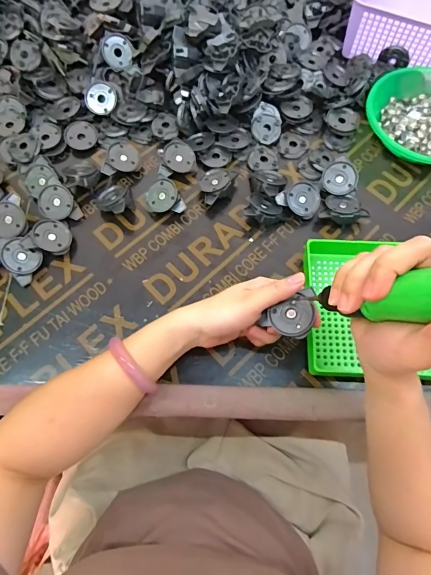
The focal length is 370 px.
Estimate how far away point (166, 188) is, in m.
0.460
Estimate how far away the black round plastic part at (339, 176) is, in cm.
47.1
